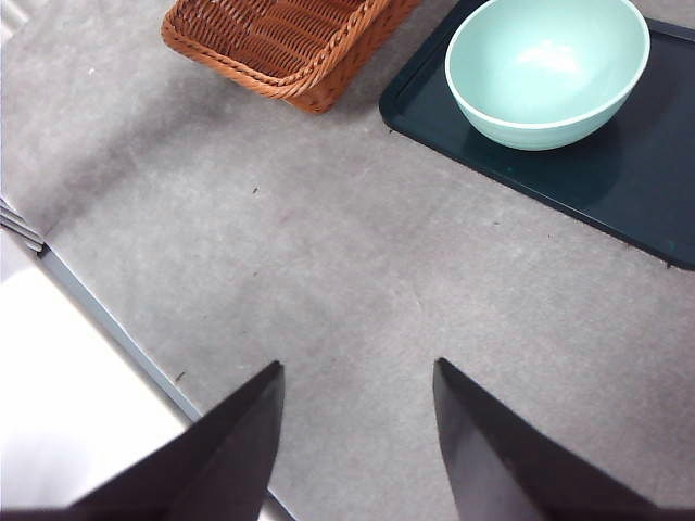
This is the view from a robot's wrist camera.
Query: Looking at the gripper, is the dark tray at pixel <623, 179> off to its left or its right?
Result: Right for the dark tray at pixel <623, 179>.
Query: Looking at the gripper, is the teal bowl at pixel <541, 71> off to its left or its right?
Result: Right for the teal bowl at pixel <541, 71>.
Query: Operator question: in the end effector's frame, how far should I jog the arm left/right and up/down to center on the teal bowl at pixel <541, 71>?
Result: Move 13.6cm right and 7.0cm up.
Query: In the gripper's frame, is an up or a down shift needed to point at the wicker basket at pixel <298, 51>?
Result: Move the gripper up.
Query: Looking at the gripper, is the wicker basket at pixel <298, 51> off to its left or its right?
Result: Left for the wicker basket at pixel <298, 51>.
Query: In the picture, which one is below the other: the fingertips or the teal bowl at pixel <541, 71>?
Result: The fingertips appear below the teal bowl at pixel <541, 71> in the picture.
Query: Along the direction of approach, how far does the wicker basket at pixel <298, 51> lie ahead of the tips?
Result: Approx. 38.2cm.
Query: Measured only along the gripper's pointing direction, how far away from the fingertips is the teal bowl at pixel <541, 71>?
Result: The teal bowl at pixel <541, 71>: 28.3cm.
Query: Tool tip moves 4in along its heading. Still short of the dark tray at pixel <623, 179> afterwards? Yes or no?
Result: Yes
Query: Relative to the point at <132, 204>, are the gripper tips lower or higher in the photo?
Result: The gripper tips are lower in the photo.
